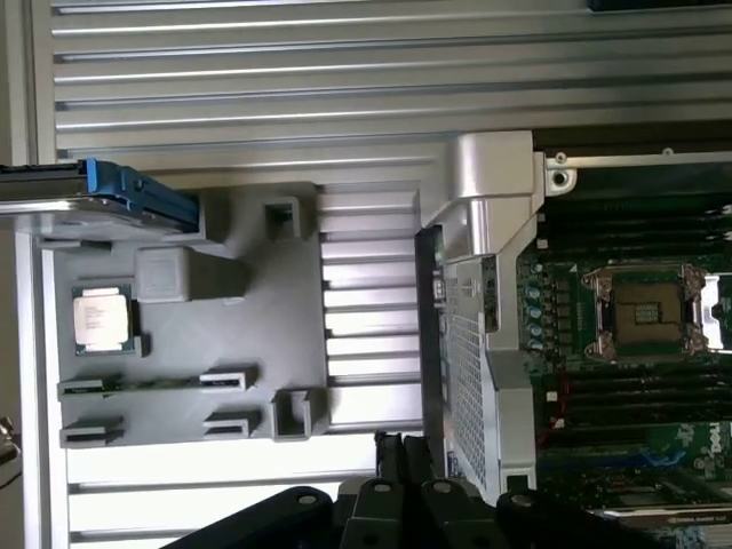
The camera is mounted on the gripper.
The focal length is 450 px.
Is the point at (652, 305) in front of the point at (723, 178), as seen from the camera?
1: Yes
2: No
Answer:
2
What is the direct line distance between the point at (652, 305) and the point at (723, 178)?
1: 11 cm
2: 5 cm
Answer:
1
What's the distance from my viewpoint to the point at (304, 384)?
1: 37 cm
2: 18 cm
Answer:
1
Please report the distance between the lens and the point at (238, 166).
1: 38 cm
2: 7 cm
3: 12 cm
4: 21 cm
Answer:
1
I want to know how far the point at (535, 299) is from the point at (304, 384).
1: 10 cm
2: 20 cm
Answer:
2
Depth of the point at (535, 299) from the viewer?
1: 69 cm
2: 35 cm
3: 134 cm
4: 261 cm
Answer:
2
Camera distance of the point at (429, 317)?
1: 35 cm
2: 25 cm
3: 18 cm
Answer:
1
